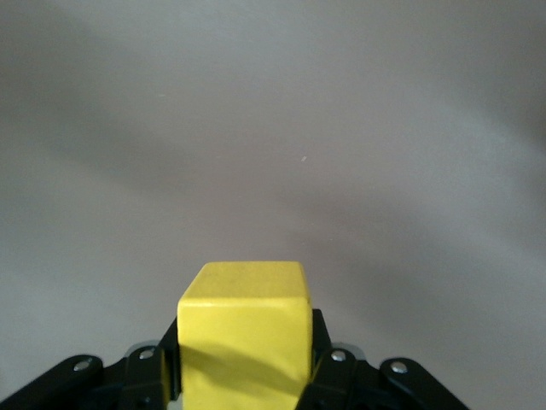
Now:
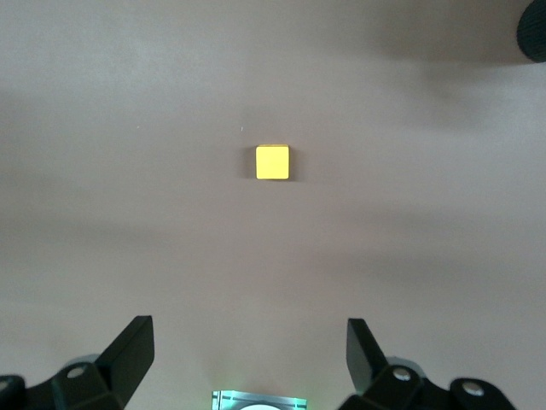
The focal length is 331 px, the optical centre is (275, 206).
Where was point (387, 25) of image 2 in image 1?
out of view
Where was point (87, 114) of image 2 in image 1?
[93, 46]
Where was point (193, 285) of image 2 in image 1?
[155, 318]
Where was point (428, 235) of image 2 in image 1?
[471, 379]
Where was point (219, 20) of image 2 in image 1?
out of view
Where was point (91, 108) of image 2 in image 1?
[102, 40]
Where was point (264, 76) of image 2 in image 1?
[365, 101]
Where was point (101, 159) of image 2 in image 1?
[92, 116]
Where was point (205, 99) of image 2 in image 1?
[269, 97]
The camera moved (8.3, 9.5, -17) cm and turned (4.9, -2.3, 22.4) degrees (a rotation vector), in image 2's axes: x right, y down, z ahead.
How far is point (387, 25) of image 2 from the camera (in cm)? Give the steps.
Same point in image 1: out of view, so can't triangulate
Depth ≈ 49.8 cm
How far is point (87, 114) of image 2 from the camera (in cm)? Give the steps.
Same point in image 1: (93, 46)
Lens distortion: small
Corrected for the turn = (93, 46) rotated by (-4.9, 2.3, -22.4) degrees = (75, 156)
Disparity in y = 156 − 114 = 42 px
Pixels from centre = 156 − 206 = -50 px
Depth = (focal length × move down − pixels from centre × move ahead) ÷ disparity = (331 × 9.5 − (-50) × (-17)) ÷ 42 = (3144.5 − 850) ÷ 42 = 2294.5 ÷ 42 = 54.6 cm
